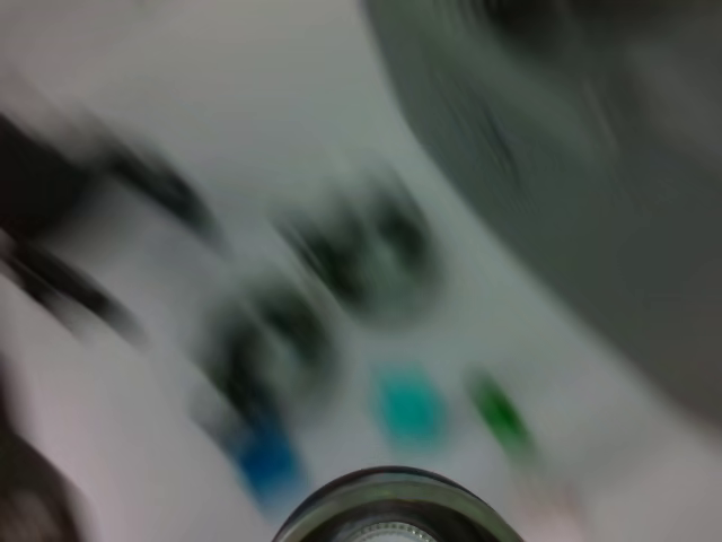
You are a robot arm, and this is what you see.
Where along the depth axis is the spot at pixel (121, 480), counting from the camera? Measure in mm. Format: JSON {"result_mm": 437}
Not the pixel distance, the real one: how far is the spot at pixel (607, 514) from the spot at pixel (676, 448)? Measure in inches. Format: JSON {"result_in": 1.9}
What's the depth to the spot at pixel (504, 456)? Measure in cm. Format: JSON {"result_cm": 37.0}
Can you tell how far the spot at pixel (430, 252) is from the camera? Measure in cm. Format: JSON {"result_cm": 44.7}
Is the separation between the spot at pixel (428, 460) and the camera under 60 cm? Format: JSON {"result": true}
